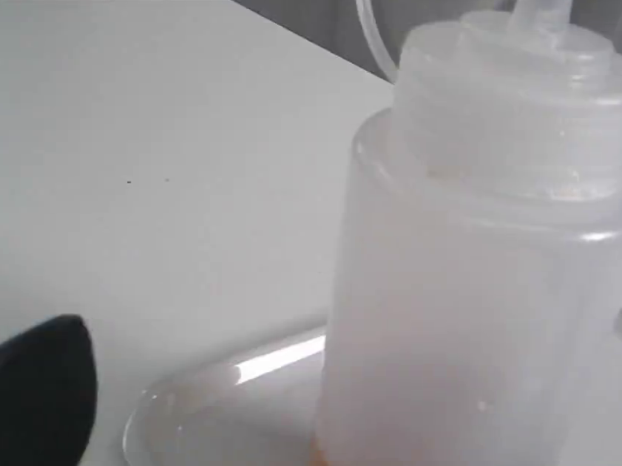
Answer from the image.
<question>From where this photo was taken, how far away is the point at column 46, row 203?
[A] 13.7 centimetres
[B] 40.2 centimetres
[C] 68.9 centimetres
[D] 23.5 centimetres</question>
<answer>[B]</answer>
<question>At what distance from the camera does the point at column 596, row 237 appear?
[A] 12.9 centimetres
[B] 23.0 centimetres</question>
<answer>[A]</answer>
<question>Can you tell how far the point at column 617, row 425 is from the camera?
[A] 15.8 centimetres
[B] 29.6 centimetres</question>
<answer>[B]</answer>
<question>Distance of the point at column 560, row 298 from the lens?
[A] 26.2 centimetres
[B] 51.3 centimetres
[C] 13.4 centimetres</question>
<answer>[C]</answer>
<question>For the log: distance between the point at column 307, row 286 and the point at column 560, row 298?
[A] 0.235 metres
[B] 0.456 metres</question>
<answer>[A]</answer>
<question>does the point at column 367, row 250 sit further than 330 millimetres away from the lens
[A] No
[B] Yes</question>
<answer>[A]</answer>
